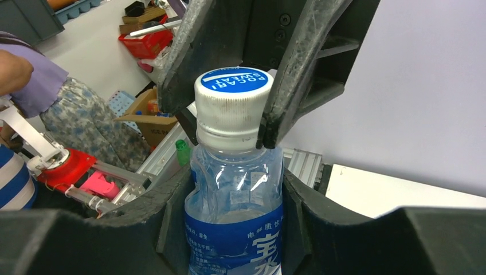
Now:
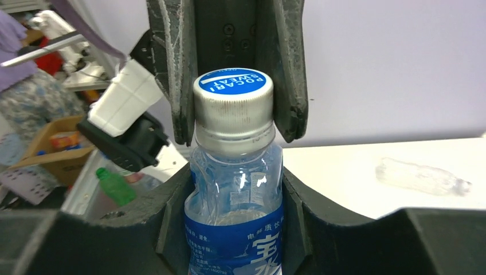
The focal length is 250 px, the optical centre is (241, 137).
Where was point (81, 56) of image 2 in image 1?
hidden
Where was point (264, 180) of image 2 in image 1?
moved
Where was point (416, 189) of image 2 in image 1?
out of view
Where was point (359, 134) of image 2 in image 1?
[465, 181]
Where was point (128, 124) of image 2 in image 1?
hidden
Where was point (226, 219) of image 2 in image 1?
moved
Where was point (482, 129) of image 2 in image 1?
out of view
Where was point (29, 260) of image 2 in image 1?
on the gripper
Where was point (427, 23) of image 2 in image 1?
out of view
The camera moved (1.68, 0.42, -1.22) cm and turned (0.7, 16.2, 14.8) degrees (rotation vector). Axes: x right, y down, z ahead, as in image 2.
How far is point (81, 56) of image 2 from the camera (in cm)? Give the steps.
Match in image 1: hidden, so can't triangulate
Estimated depth ≈ 120.2 cm
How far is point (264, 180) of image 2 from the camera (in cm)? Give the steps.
Match in image 1: it moved, so can't triangulate
Estimated depth ≈ 9.7 cm
